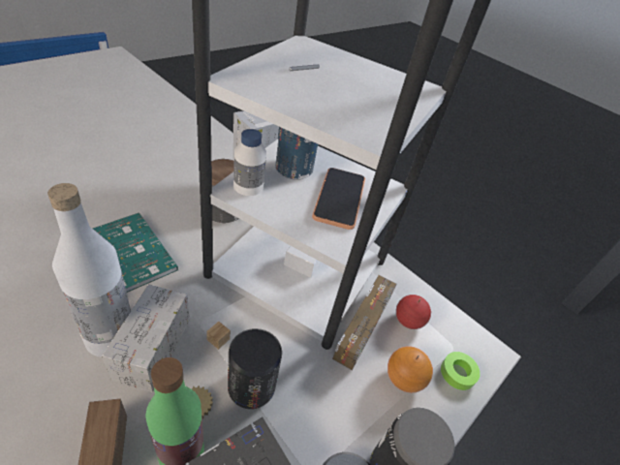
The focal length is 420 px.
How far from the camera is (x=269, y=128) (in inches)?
33.07

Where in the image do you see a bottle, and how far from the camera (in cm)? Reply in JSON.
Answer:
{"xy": [249, 164], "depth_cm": 62.6}

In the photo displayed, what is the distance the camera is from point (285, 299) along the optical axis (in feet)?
2.502

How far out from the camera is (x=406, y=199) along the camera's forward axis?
0.757 metres

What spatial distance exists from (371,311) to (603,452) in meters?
1.537

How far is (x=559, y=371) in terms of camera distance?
1868 mm

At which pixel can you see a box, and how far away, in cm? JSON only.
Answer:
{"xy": [363, 323], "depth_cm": 71.5}

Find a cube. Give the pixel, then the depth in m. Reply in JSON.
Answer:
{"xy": [218, 335], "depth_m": 0.682}

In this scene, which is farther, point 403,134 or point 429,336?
point 429,336

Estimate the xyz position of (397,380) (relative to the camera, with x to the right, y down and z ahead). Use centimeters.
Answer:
(13.6, 23.0, 65.9)

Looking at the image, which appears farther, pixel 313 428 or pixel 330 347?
pixel 330 347

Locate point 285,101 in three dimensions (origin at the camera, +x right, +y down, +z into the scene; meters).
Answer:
(-0.031, -0.162, 0.523)

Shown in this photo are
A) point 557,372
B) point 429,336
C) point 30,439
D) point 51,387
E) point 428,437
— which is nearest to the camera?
point 428,437

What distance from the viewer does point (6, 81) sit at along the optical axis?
1169mm

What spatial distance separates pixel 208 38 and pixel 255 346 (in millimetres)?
397

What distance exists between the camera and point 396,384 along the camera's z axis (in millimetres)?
664

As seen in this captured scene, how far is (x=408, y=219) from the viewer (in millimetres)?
2461

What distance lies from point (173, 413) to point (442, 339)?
505mm

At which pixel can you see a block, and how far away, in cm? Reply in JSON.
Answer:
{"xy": [300, 262], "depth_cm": 79.2}

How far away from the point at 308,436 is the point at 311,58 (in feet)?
1.823

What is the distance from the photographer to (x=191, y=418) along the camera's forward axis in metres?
0.467
